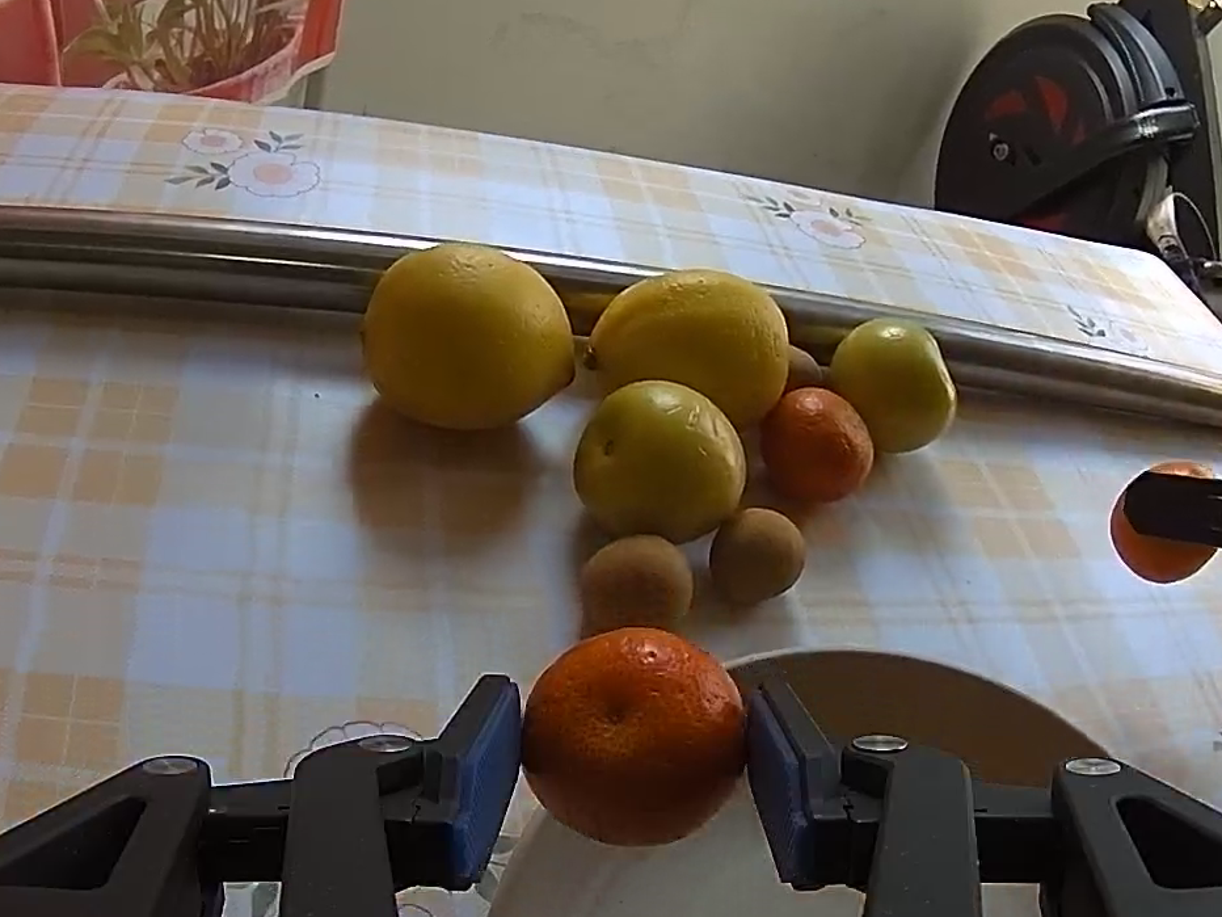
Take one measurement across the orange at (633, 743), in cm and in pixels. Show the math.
Physical size ≈ 3.0 cm
Edges: (633, 627), (633, 845)
Apparent size = 845 - 627 = 218 px
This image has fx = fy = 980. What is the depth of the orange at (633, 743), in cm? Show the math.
Distance = focal length · physical size / apparent size = 980 · 3.0 / 218 = 13.5 cm
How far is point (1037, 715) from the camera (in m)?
0.24
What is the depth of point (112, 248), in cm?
27.7
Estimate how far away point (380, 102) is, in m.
1.33
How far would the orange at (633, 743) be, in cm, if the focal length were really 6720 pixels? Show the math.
Distance = focal length · physical size / apparent size = 6720 · 3.0 / 218 = 92.5 cm
